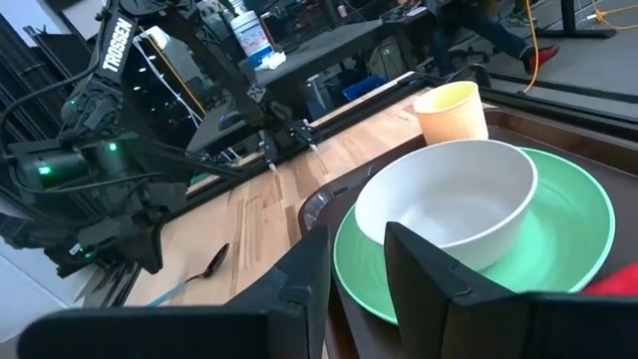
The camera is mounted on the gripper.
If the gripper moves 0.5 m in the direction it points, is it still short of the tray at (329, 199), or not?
No
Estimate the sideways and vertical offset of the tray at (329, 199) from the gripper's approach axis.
0.003 m to the left, 0.158 m down
